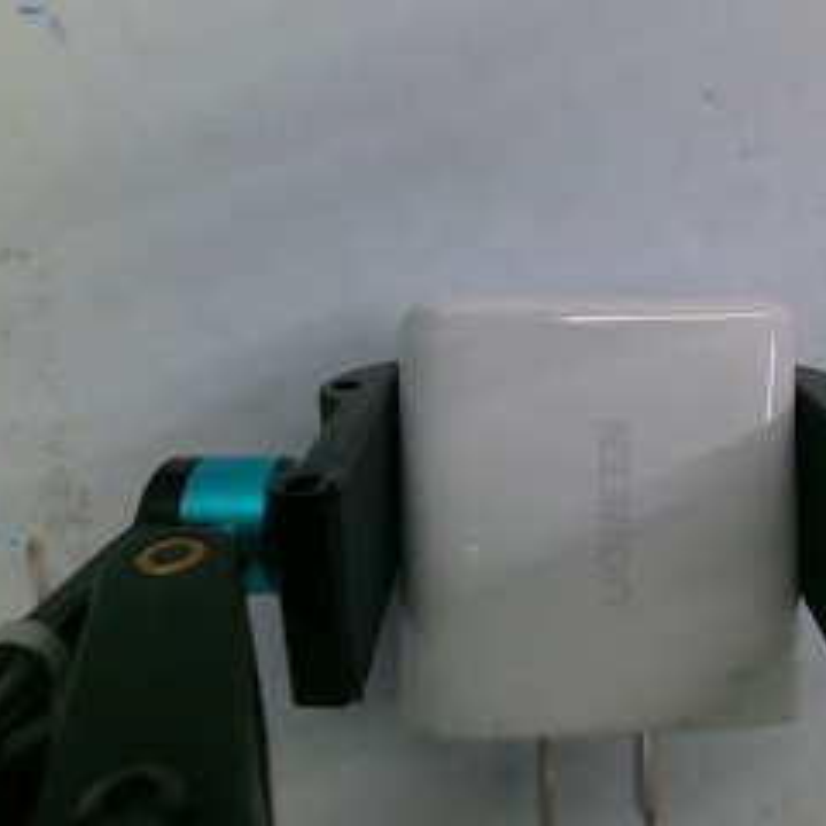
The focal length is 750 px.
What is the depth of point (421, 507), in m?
0.084
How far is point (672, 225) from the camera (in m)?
0.113
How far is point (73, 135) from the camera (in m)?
0.106
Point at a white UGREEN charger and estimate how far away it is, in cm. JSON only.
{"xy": [604, 579], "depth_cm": 8.3}
